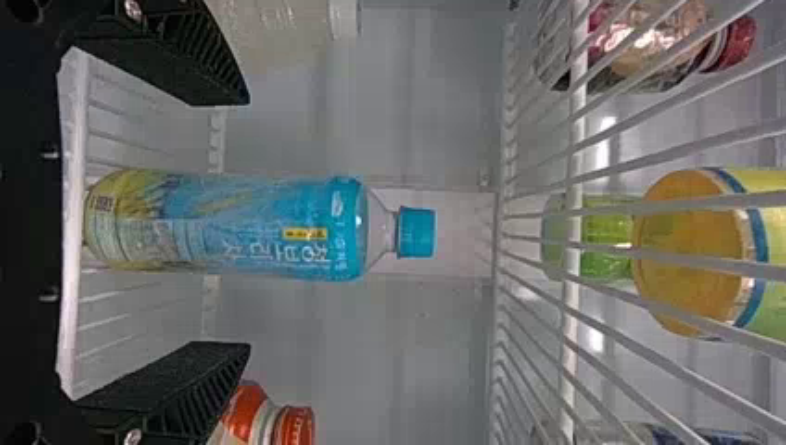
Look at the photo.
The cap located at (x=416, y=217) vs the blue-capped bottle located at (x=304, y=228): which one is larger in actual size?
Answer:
blue-capped bottle
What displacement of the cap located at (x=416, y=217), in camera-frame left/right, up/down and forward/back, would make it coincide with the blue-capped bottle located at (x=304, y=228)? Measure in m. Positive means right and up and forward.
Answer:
(-0.06, -0.01, -0.02)
